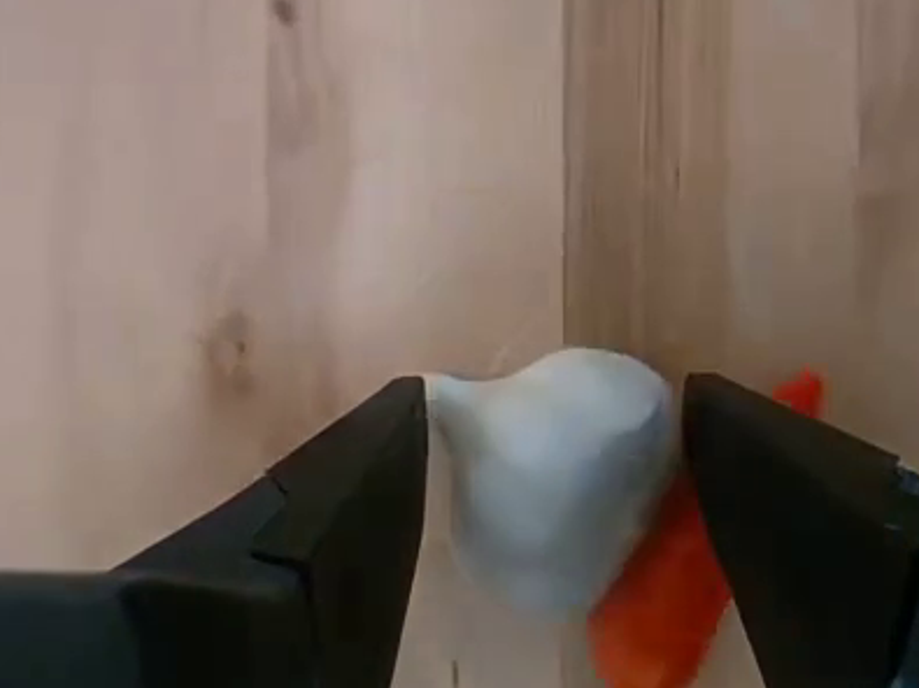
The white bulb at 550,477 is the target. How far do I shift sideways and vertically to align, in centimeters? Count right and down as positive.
[0.0, 0.6]
